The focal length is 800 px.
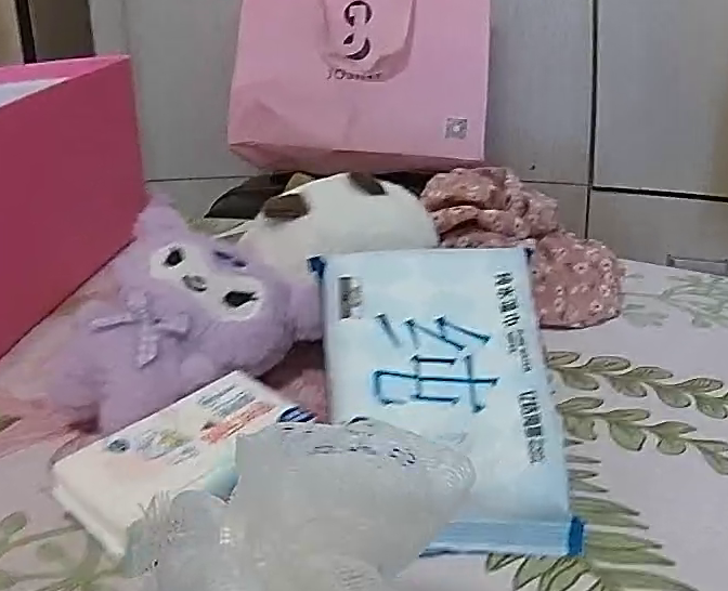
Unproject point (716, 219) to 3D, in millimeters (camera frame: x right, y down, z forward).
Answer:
(520, -129, 1112)

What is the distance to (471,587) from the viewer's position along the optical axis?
214 millimetres

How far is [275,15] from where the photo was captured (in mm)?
991

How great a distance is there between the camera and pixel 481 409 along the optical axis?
244mm

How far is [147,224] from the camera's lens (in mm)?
341

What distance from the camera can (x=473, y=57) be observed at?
0.939m

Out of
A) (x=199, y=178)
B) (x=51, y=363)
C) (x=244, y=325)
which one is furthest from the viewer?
(x=199, y=178)

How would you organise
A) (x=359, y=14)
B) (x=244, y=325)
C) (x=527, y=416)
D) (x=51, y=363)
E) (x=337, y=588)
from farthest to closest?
(x=359, y=14), (x=51, y=363), (x=244, y=325), (x=527, y=416), (x=337, y=588)

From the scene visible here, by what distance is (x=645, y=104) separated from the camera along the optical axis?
1060 mm

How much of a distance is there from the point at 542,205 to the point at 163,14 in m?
0.867

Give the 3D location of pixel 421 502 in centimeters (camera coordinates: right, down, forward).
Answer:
(1.1, 3.8, 14.5)

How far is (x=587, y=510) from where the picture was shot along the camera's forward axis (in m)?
0.243

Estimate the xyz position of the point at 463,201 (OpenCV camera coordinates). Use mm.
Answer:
(47, -45, 379)

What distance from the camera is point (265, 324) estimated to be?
0.998 feet

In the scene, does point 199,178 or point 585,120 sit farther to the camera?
point 199,178

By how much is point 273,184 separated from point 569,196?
0.416 meters

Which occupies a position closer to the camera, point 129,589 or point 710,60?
point 129,589

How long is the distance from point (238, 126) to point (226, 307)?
72.8 centimetres

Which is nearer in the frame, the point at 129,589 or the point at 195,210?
the point at 129,589

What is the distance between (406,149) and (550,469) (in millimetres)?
763

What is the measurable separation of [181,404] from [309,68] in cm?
78.5

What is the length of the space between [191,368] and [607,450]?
0.496 feet

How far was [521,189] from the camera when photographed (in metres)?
0.400
